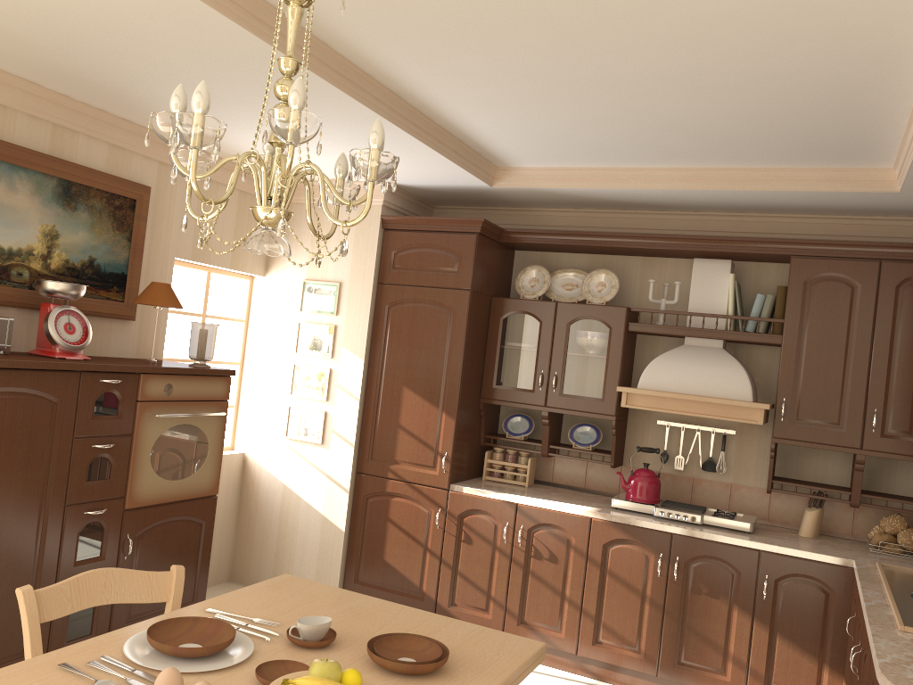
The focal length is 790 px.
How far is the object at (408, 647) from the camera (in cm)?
194.3
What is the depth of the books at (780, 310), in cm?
415.6
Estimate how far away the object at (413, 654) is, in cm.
194.5
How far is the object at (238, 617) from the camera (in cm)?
213.8
